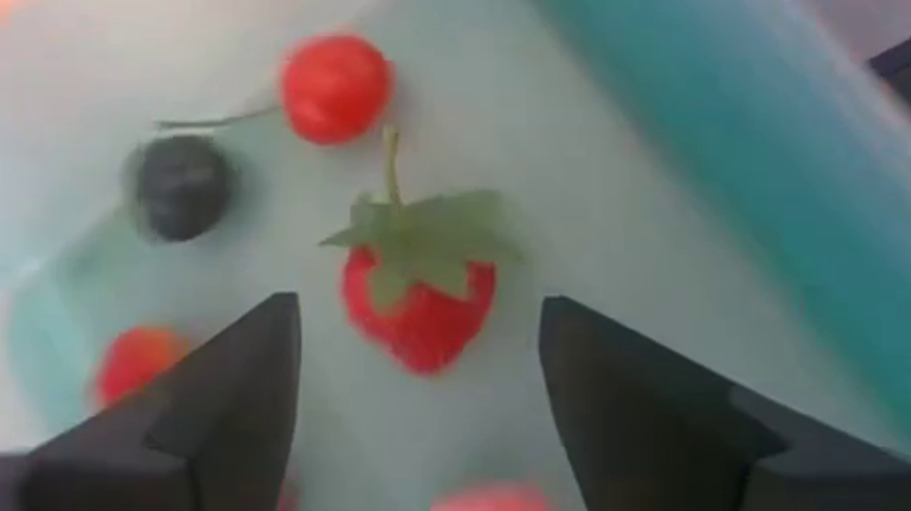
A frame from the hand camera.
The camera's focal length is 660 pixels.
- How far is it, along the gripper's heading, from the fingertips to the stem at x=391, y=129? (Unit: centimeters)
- 6.5 centimeters
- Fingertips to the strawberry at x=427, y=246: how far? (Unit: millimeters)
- 34 millimeters
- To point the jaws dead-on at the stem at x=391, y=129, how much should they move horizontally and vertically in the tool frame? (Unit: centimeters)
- 0.4 centimeters to the left; 2.1 centimeters up
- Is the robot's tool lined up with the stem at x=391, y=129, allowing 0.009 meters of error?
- no
